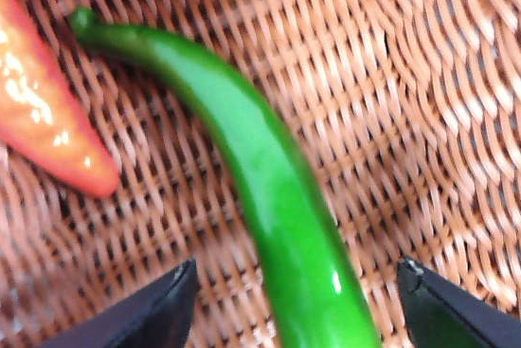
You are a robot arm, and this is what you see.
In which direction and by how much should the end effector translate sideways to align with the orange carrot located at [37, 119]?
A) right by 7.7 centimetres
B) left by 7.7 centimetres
B
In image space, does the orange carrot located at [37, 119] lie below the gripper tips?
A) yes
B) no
B
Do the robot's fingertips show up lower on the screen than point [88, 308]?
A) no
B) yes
A
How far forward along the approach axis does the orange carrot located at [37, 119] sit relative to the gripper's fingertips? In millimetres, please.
12 millimetres
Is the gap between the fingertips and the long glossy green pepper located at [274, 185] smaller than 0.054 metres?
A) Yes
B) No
A
